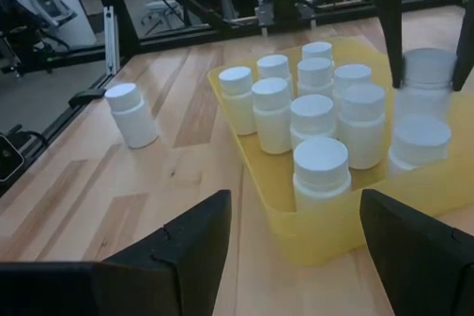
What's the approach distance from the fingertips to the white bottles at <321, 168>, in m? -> 0.08 m more.
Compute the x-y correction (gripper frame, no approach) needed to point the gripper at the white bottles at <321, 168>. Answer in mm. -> You'd move 22 mm to the right and 23 mm down.
